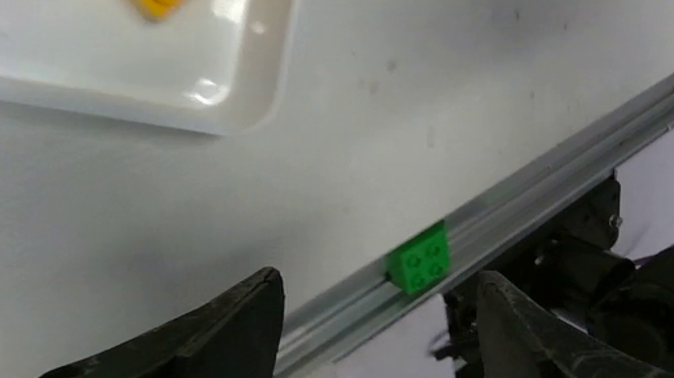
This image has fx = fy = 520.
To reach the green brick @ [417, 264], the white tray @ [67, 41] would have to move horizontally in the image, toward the right.
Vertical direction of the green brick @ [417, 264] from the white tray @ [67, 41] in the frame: down
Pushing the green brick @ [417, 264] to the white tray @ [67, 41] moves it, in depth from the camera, closer
